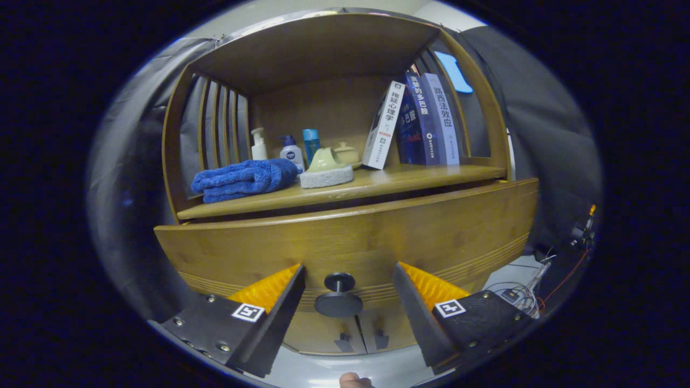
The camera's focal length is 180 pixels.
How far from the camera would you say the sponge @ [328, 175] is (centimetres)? 21.6 centimetres
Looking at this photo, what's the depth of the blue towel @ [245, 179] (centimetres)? 23.2 centimetres
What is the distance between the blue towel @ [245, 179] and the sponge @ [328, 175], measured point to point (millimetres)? 131 millimetres
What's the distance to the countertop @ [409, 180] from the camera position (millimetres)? 193 millimetres
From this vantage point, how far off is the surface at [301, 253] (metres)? 0.143 metres
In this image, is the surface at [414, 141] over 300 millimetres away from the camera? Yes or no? Yes
